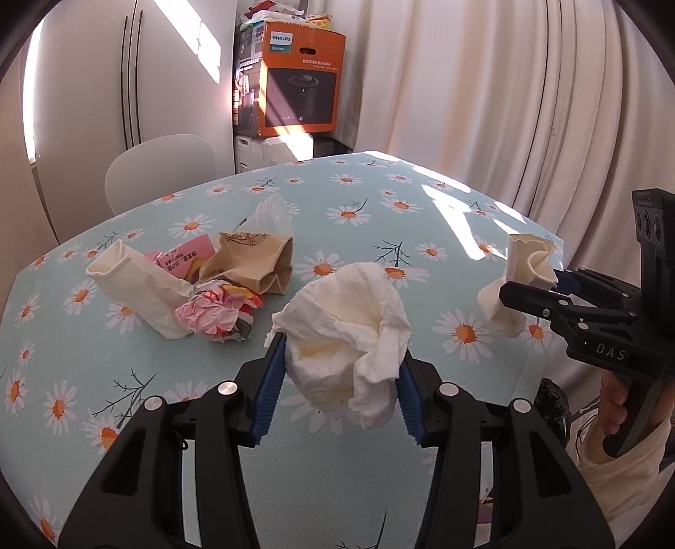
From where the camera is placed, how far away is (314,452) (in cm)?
13.1

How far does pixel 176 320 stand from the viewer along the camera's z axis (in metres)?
0.172

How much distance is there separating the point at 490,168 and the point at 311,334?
3.201ft

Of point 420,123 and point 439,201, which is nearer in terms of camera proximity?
point 439,201

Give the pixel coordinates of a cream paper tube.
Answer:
(135, 292)

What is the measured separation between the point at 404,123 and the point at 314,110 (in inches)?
16.42

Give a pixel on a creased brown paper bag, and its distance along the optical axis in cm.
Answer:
[253,264], 19.9 cm

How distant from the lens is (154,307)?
6.00 inches

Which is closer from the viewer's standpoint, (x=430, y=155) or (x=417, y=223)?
(x=417, y=223)

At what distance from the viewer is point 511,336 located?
0.166 m

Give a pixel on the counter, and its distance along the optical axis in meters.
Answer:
[338,486], 0.115 meters

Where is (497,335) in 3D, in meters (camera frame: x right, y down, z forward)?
(0.155, 0.059, 0.212)

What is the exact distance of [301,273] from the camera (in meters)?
0.260

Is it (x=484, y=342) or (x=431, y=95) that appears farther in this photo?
(x=431, y=95)

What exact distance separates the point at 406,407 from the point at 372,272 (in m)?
0.059

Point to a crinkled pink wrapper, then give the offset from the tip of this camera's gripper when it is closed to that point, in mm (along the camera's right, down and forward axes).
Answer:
[211,315], offset (-85, -7, 30)

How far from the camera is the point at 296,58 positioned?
790 millimetres

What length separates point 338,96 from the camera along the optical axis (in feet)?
3.451

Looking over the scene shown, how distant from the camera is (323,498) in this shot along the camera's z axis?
0.108 m

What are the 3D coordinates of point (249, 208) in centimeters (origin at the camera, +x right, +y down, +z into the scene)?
(-13.1, -9.9, 36.4)

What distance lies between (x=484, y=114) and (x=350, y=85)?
0.702m
